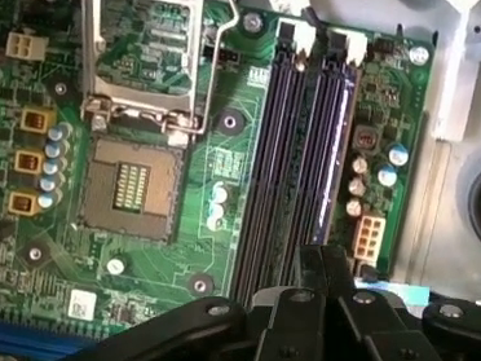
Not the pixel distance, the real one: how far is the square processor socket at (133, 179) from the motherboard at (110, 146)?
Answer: 0.017 meters
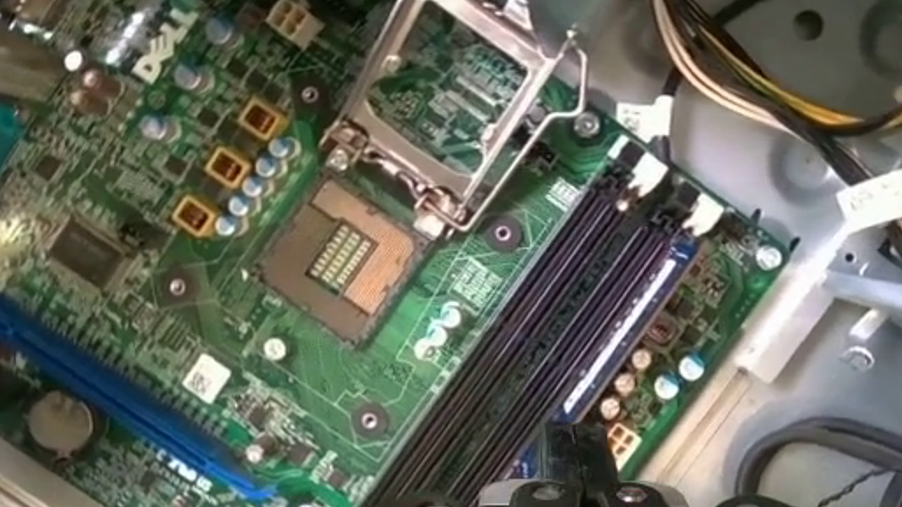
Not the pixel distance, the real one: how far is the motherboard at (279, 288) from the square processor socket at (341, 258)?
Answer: 0.022 meters
